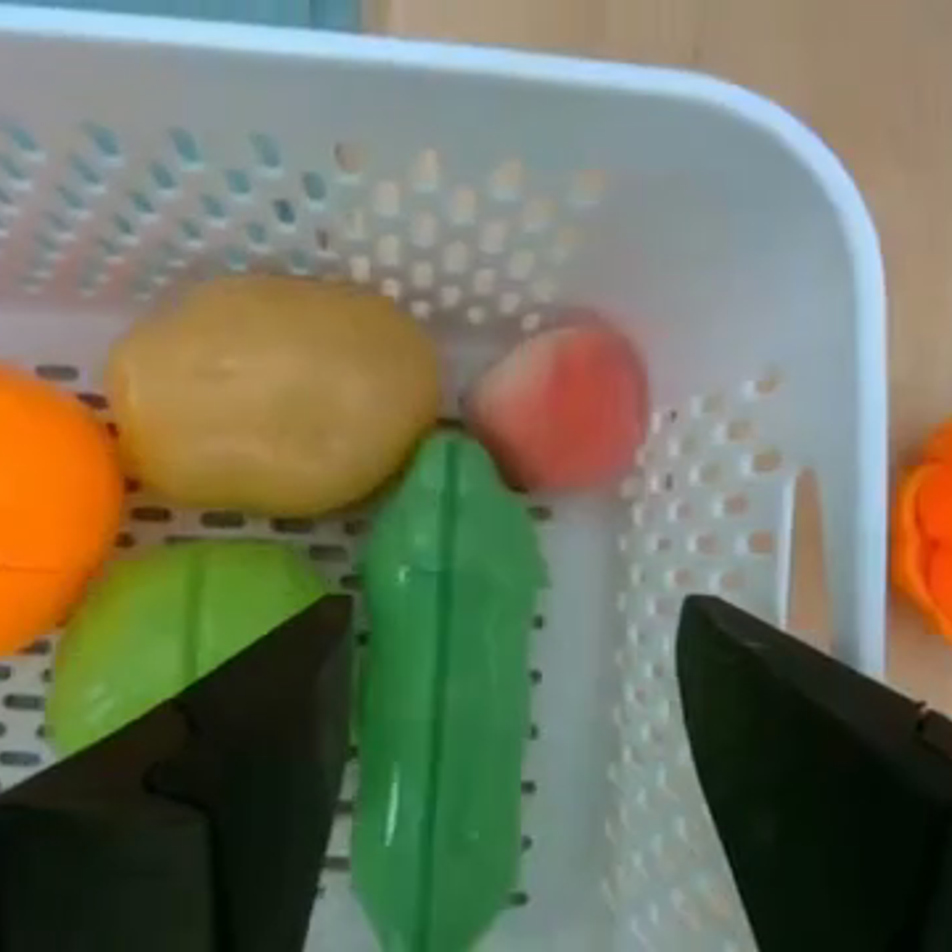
Which way do you shift the gripper sideways to widen the gap between it and the green vegetable located at column 181, row 606?
=> right
Judging by the picture, is the tan potato located at column 273, row 384 right of the gripper or left of it?
=> left
After the gripper moves 0.06 m in its pointing direction, are the fingertips beyond the point level with the tan potato located at column 273, row 384? Answer yes or no.
=> yes
